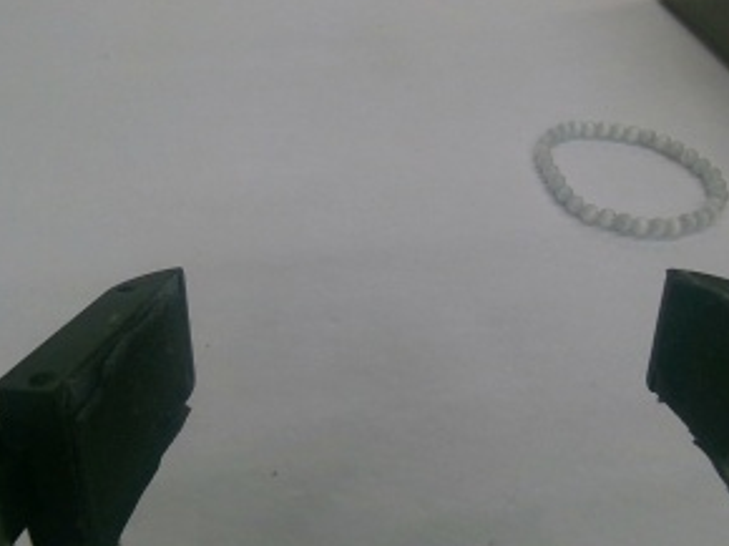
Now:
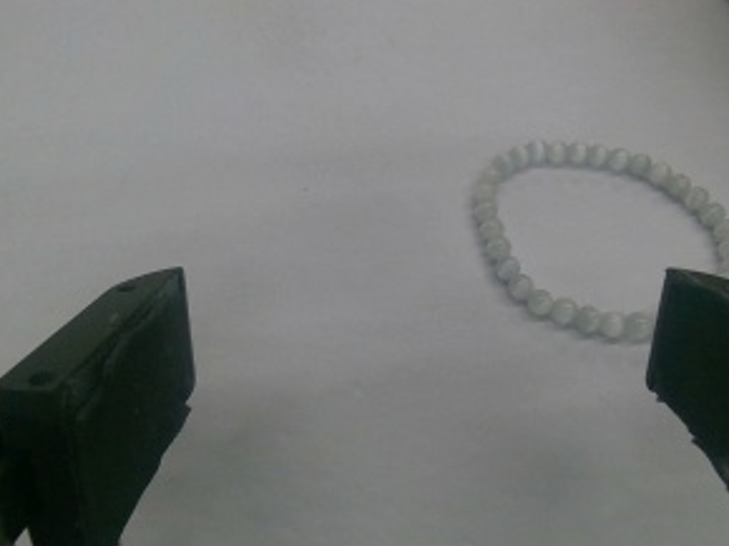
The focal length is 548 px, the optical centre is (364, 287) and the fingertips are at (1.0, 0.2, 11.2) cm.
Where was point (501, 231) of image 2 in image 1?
[557, 172]
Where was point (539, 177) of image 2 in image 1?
[577, 145]
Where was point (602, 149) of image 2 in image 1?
[621, 127]
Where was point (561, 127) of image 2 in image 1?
[591, 112]
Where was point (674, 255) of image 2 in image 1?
[678, 190]
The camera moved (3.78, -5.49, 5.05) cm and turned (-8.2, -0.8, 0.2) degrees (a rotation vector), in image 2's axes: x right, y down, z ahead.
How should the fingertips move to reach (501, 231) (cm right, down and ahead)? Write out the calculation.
Same point in image 1: (557, 172)
Lens distortion: small
Corrected for the turn = (557, 172) rotated by (8.2, 0.8, -0.2) degrees = (573, 85)
Parallax in y = 85 - 231 = -146 px
Pixels from centre = 85 - 287 = -202 px
Depth = (focal length * move down - pixels from centre * move ahead) / parallax = (548 * (-5.49) - (-202) * 5.05) / (-146) = (-3008.52 - (-1020.1)) / (-146) = -1988.42 / (-146) = 13.6 cm
Right of the camera = (x - centre x) * depth / focal length = (501 - 364) * 13.6 / 548 = 3.4 cm
Down from the camera = (y - centre y) * depth / focal length = (231 - 287) * 13.6 / 548 = -1.4 cm
Offset = (right, down, depth) - fingertips = (3.4, -1.4, 13.6) - (1.0, 0.2, 11.2) = (2.4, -1.6, 2.4) cm
If I closed now, would that point be between the fingertips? no
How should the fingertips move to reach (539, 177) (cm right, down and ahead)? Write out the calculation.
Same point in image 1: (577, 145)
Lens distortion: small
Corrected for the turn = (577, 145) rotated by (8.2, 0.8, -0.2) degrees = (596, 56)
Parallax in y = 56 - 177 = -121 px
Pixels from centre = 56 - 287 = -231 px
Depth = (focal length * move down - pixels from centre * move ahead) / parallax = (548 * (-5.49) - (-231) * 5.05) / (-121) = (-3008.52 - (-1166.55)) / (-121) = -1841.97 / (-121) = 15.2 cm
Right of the camera = (x - centre x) * depth / focal length = (539 - 364) * 15.2 / 548 = 4.9 cm
Down from the camera = (y - centre y) * depth / focal length = (177 - 287) * 15.2 / 548 = -3.1 cm
Offset = (right, down, depth) - fingertips = (4.9, -3.1, 15.2) - (1.0, 0.2, 11.2) = (3.9, -3.3, 4.0) cm
If I closed now, would that point be between the fingertips? no
